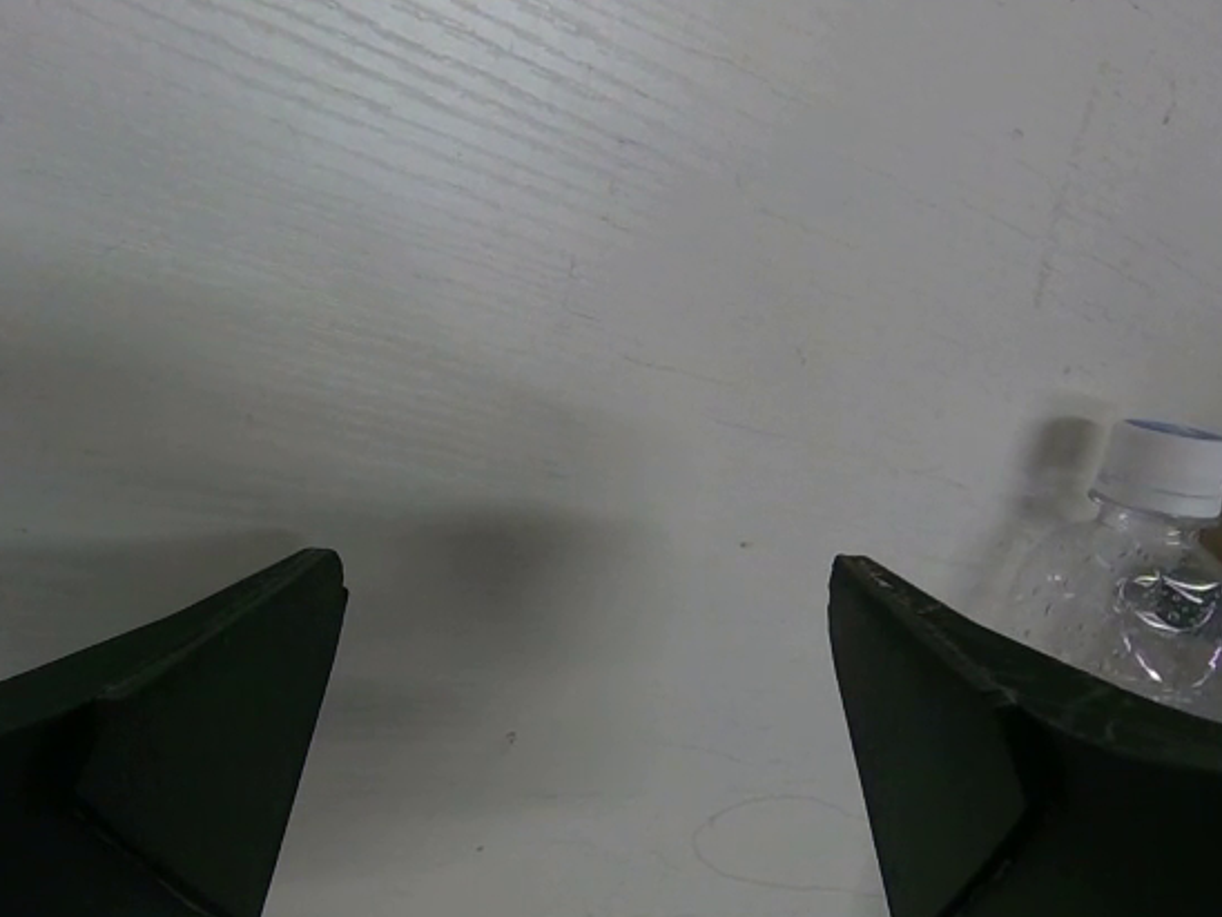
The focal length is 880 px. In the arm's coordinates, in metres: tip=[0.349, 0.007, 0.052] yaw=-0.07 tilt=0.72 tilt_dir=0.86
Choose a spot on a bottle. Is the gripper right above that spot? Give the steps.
Bottle: at (1122, 594)
Spot straight below the gripper: (492, 495)
Gap right in the image ≈ 0.164 m
Gap up in the image ≈ -0.043 m
Image right, in the arm's axes = (cos(yaw), sin(yaw)) = (cos(-0.07), sin(-0.07)) = (0.998, -0.070)
Image up, in the arm's axes = (-sin(yaw), cos(yaw)) = (0.070, 0.998)
Move = gap right · image right + gap up · image up = 0.164 · (0.998, -0.070) + (-0.043) · (0.070, 0.998) = (0.161, -0.054) m
Target = tip + move = (0.349, 0.007) + (0.161, -0.054) = (0.510, -0.047) m
Distance to move = √(0.161² + (-0.054)²) = 0.170 m
Lined up (within 0.02 m)? 0.170 ≥ 0.02, so no
